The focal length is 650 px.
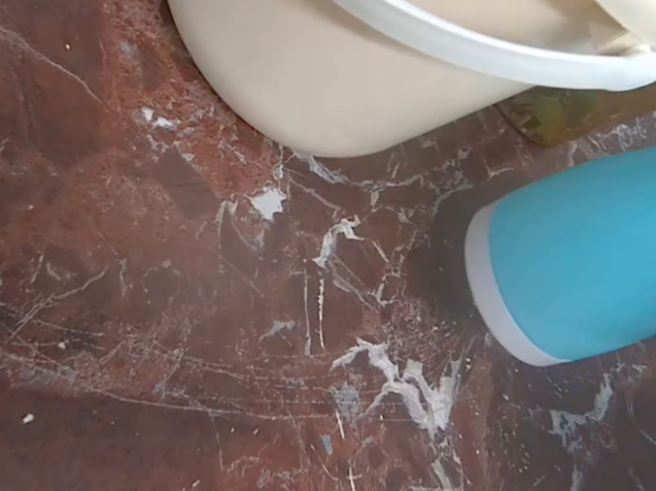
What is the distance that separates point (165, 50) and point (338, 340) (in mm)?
154

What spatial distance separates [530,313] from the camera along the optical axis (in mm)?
331

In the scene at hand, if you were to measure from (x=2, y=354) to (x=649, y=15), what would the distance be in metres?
0.225

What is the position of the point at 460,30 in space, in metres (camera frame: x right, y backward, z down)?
(0.037, -0.190, -0.059)

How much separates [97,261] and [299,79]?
0.106 m

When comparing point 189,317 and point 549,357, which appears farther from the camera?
point 549,357

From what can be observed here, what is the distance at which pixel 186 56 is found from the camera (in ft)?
0.991

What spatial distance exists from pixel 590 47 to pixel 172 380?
0.610 feet

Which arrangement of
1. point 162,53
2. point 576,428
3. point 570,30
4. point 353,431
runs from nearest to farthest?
point 570,30
point 162,53
point 353,431
point 576,428

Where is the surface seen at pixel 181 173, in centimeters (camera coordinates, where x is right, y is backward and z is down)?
(-6.6, -28.4, -3.1)

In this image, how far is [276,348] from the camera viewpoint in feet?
0.975

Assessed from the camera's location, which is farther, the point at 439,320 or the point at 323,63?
the point at 439,320

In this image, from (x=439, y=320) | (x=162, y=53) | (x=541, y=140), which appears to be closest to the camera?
(x=162, y=53)

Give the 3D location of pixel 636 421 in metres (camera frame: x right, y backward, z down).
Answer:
(0.213, -0.498, 0.114)

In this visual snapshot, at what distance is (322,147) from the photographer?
0.312 metres

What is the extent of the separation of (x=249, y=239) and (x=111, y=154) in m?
0.074

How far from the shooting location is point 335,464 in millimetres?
305

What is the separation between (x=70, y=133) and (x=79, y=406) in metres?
0.099

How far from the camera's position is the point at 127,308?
0.830 ft

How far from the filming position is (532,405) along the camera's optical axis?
417 mm

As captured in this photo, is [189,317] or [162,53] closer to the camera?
[189,317]

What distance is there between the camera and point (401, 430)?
337 mm

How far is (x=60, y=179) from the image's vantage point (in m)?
0.246
